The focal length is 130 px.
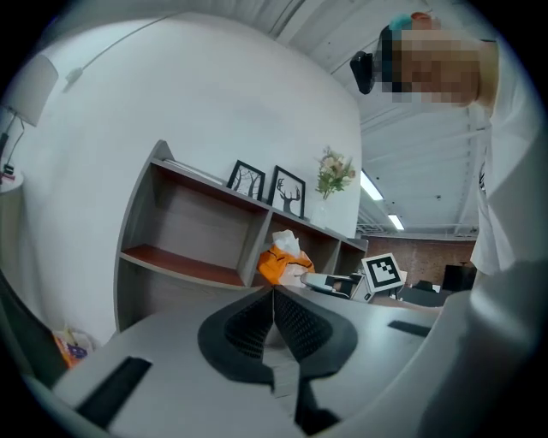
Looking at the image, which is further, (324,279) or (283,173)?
(283,173)

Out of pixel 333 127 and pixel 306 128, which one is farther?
pixel 333 127

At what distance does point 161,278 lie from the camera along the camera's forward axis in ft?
0.984

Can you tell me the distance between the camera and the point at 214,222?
38.7cm

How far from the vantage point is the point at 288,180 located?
50.5 centimetres

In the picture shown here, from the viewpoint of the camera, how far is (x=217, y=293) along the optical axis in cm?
37.6

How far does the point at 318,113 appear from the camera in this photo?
0.659 m

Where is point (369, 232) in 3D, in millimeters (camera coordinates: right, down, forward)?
(3607, 490, 4273)

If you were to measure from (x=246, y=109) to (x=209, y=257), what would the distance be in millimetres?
603

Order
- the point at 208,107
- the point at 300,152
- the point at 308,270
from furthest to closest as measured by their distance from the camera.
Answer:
1. the point at 300,152
2. the point at 208,107
3. the point at 308,270

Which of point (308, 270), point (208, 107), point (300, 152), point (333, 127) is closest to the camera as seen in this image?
point (308, 270)

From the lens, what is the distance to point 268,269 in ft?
0.949

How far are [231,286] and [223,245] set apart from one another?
14.8cm

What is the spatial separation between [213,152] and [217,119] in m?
0.153

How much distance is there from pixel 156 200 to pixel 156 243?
126mm

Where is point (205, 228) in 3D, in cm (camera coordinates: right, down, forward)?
(-21.7, 2.9, 37.3)

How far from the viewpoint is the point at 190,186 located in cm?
32.9

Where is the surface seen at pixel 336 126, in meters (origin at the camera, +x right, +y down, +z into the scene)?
(0.428, -0.653, 0.737)

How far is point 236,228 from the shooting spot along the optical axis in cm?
41.9

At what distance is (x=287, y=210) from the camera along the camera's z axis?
0.458 m

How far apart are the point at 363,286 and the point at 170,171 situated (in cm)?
44.8

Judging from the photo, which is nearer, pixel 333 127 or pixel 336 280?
pixel 336 280

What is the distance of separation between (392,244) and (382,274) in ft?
17.225
